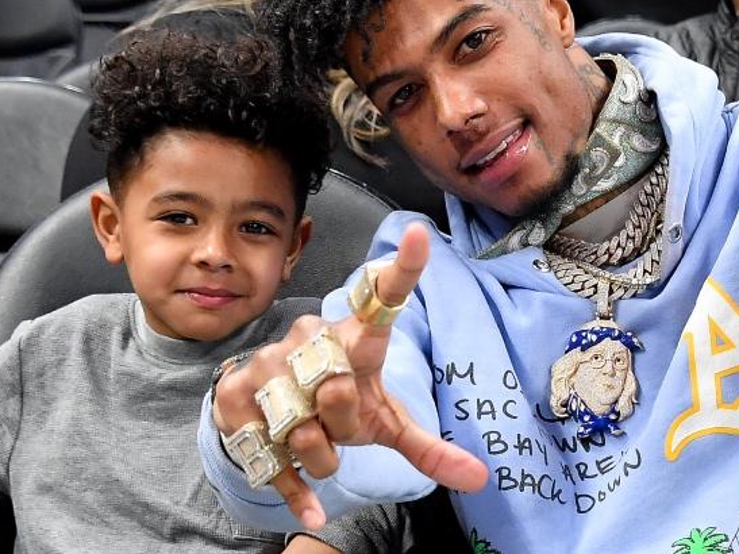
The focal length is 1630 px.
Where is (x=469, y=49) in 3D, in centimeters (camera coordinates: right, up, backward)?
(9, 20, -146)

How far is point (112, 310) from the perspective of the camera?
1780 millimetres

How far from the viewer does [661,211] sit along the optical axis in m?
1.45

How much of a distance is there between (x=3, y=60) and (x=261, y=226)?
3376 millimetres

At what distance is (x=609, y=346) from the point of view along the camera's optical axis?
1412 millimetres

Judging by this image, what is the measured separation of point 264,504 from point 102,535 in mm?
365

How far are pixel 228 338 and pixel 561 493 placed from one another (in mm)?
450

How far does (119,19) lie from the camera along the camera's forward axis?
5.52 meters

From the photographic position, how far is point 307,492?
3.89 feet

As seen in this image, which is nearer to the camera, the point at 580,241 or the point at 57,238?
the point at 580,241

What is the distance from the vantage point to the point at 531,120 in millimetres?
1454

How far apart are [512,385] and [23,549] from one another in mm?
560

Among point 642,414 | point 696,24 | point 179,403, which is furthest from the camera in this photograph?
point 696,24

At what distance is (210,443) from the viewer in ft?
4.25

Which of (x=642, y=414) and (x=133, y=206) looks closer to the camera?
(x=642, y=414)

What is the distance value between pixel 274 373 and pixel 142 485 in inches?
20.1

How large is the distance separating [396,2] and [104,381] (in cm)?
53

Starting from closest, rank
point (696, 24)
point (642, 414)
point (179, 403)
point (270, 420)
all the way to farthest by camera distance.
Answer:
point (270, 420) < point (642, 414) < point (179, 403) < point (696, 24)

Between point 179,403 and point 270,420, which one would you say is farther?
point 179,403

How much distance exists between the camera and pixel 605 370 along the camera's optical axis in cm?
141

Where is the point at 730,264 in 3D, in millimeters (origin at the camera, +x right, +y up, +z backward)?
(306, 11, -1371)

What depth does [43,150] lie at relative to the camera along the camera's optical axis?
2550 millimetres

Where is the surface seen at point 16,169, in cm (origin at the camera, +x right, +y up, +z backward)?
(-55, 17, -254)
